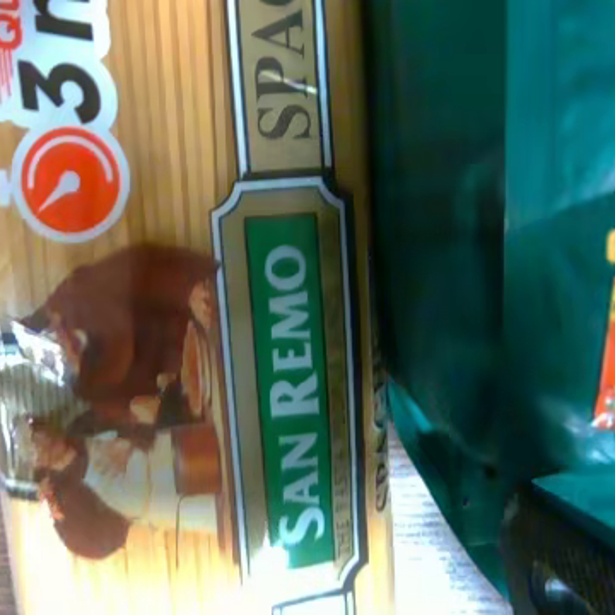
Input: how far r the fingers from the packet at (159,117)
Write numbers in words.
Output: seven centimetres
